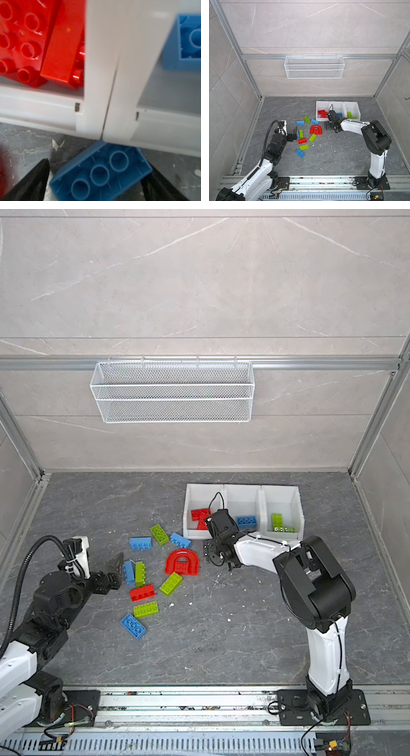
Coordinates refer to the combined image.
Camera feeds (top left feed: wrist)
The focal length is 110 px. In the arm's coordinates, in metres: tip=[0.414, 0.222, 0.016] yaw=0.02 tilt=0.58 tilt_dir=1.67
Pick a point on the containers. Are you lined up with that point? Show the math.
Containers: pixel (28, 104)
Spot straight below the gripper: (93, 164)
Offset right in the image ≈ -0.033 m
Offset up in the image ≈ 0.045 m
Image right, in the arm's axes = (cos(yaw), sin(yaw)) = (cos(0.02), sin(0.02)) = (1.000, 0.020)
Image up, in the arm's axes = (-sin(yaw), cos(yaw)) = (-0.020, 1.000)
Move = offset right × image right + offset up × image up = -0.033 × (1.000, 0.020) + 0.045 × (-0.020, 1.000) = (-0.034, 0.044) m
Goal = tip + move = (0.414, 0.222) + (-0.034, 0.044) = (0.380, 0.266) m
Length of the move = √((-0.034)² + 0.044²) = 0.056 m
Lined up (within 0.02 m)? 0.056 ≥ 0.02, so no
